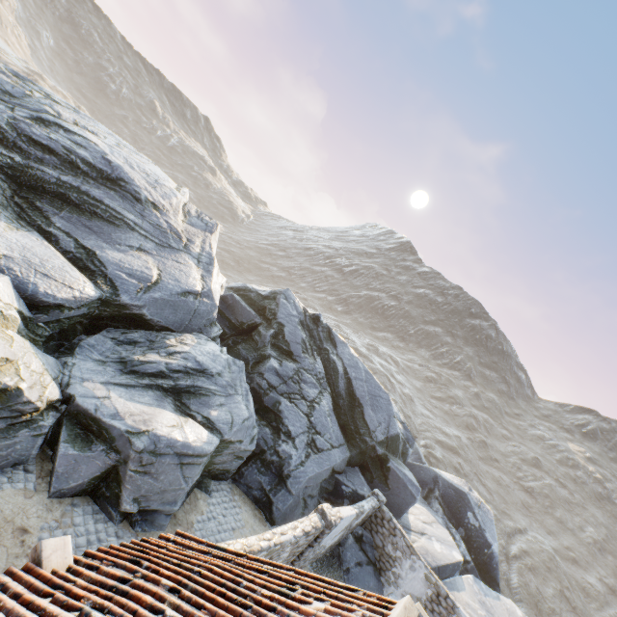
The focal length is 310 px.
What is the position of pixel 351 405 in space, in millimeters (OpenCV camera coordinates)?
(2586, 5840, 18594)

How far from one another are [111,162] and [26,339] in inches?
382

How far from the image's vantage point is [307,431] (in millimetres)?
14789

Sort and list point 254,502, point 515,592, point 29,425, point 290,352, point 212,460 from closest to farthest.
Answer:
1. point 29,425
2. point 212,460
3. point 254,502
4. point 290,352
5. point 515,592

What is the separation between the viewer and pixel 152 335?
12.2 m

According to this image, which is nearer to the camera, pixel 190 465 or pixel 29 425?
pixel 29 425

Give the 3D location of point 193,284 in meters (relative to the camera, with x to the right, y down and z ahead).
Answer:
(-5.20, -1.07, 13.94)

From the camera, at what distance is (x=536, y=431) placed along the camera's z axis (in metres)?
71.5

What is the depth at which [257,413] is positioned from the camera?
1462cm

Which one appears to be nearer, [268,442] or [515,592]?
[268,442]

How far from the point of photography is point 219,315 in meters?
18.9

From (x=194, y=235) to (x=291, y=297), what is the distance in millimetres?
7120

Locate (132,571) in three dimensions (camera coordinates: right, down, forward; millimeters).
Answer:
(-2366, 3533, 4148)

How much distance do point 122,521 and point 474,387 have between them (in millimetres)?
81641

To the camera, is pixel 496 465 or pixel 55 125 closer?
pixel 55 125

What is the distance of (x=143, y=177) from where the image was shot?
51.9 feet

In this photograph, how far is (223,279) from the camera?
21.0m

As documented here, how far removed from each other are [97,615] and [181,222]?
1624 cm

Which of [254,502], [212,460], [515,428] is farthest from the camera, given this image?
[515,428]

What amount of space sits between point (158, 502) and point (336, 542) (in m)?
8.54

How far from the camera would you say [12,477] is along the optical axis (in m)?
7.34

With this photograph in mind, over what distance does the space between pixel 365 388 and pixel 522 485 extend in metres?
48.9

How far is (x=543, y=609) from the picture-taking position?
28.9 metres
